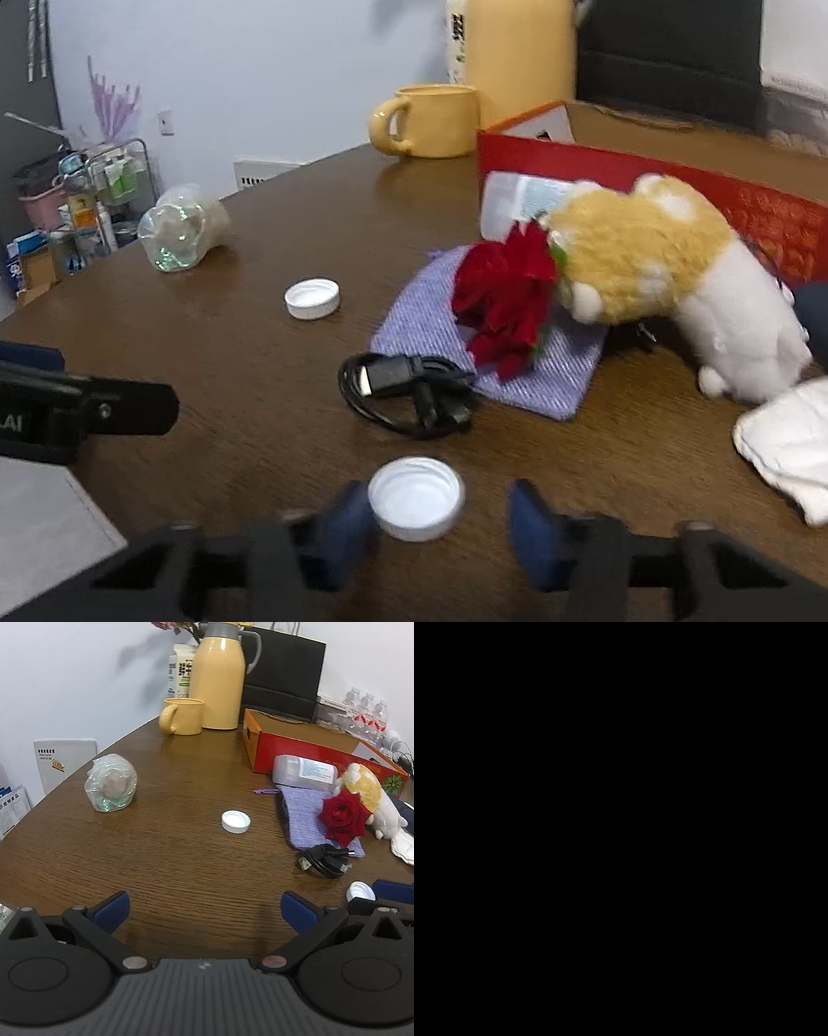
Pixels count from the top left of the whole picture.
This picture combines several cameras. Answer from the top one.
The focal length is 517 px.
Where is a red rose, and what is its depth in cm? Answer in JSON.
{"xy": [505, 303], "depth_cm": 18.9}
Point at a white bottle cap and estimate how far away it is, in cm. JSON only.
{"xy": [418, 497], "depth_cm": 16.5}
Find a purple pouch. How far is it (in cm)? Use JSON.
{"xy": [562, 380], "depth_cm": 20.8}
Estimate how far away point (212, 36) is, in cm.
107.0
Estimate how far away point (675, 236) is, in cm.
19.5
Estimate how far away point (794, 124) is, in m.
0.46
